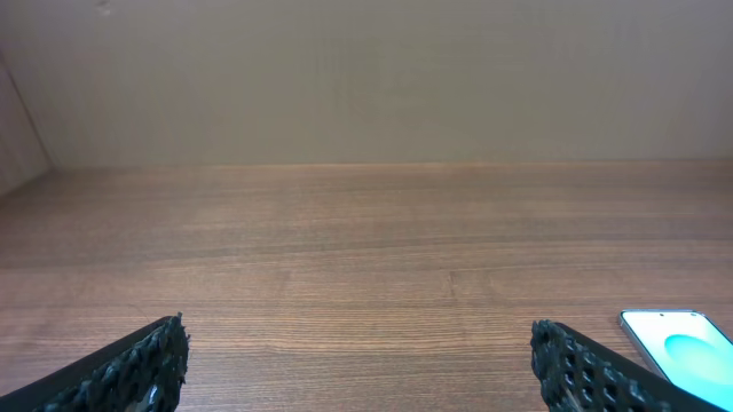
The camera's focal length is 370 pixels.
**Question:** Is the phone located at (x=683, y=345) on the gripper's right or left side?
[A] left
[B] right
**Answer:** B

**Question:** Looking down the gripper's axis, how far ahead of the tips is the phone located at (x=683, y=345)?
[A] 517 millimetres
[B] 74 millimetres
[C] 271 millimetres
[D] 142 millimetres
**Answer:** D

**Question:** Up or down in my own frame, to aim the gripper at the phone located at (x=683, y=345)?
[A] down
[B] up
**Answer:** A

